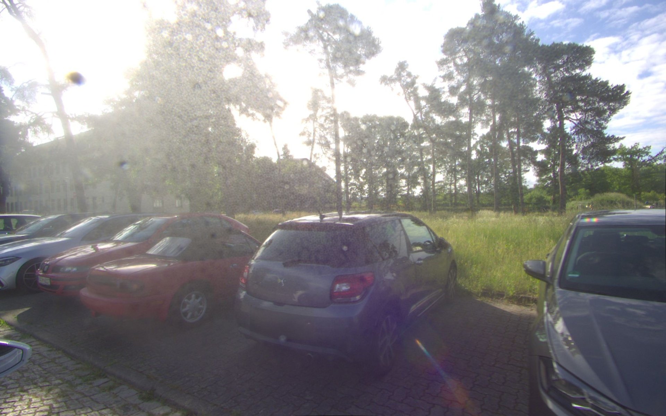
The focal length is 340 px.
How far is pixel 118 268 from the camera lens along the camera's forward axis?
4.22m

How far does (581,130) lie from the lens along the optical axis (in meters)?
38.1

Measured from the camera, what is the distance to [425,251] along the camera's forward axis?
4.17m

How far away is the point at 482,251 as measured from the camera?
8004 millimetres

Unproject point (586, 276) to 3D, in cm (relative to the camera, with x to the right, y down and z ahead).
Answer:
(228, 54, 308)

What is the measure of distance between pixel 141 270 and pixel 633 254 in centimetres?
567

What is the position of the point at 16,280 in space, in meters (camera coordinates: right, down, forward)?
(-5.98, 1.21, 6.44)

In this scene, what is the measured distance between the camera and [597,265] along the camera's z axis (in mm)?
3128

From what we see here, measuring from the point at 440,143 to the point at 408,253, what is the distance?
179ft

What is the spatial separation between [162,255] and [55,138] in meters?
30.6

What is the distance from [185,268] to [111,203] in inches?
2508

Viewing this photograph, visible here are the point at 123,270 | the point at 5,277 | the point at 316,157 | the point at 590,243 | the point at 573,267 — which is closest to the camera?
the point at 573,267

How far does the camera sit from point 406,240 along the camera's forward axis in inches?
147

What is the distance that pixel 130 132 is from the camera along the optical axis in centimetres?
1332

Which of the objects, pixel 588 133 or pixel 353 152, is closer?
pixel 588 133

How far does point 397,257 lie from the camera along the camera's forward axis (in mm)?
3522

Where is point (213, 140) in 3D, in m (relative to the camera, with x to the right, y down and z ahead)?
(-5.74, -3.39, 16.25)

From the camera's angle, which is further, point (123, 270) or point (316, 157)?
point (316, 157)

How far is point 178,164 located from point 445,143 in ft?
157

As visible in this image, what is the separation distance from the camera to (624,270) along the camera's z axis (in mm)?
3142

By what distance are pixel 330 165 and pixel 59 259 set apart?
53728mm

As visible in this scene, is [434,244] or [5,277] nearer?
[434,244]

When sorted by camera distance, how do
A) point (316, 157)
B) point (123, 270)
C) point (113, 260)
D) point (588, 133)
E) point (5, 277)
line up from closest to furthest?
1. point (123, 270)
2. point (113, 260)
3. point (5, 277)
4. point (588, 133)
5. point (316, 157)
